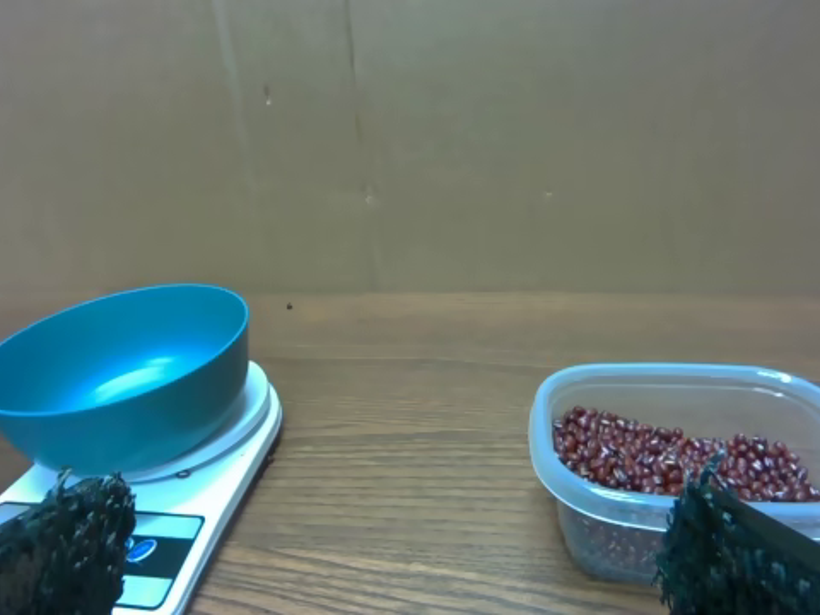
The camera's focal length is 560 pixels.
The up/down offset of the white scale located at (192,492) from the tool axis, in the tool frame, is 0.174 meters down.
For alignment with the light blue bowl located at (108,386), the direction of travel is left.
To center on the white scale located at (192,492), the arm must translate left.
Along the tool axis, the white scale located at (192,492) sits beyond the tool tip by 0.187 meters.
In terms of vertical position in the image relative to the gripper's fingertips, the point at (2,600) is further down.
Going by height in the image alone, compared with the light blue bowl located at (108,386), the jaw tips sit lower.
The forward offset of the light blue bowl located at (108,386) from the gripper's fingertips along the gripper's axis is 0.278 meters.
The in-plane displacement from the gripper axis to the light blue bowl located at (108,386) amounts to 0.225 meters to the left and 0.157 meters down.
